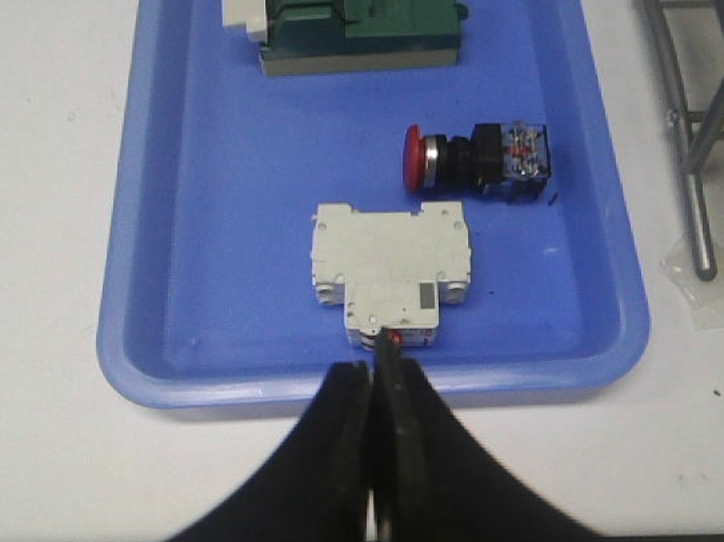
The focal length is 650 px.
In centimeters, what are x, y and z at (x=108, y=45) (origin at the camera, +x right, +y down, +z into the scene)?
(-16.0, -14.3, 41.6)

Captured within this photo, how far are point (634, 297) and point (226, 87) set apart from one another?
26.0cm

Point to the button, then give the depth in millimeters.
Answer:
(476, 159), 340 millimeters

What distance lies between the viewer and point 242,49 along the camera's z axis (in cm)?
40.7

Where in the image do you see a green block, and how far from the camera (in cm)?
[359,24], 37.4 cm

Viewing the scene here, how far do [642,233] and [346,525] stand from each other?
0.32 metres

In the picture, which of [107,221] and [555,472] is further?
[107,221]

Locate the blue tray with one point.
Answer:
[212, 189]

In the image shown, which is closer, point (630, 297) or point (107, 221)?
point (630, 297)

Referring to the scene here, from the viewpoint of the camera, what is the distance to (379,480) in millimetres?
105

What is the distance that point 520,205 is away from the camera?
1.180ft

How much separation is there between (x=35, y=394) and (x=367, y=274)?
0.18 metres

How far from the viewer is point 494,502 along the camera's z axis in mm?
72

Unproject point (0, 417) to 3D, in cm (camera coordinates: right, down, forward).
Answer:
(-18.0, 7.3, 33.3)

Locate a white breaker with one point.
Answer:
(392, 268)

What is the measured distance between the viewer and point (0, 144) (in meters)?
0.39

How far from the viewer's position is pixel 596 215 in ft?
1.08

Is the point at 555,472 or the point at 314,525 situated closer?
the point at 314,525

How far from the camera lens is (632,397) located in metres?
0.32

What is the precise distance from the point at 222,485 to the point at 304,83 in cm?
23.3

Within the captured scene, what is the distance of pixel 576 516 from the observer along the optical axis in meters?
0.30
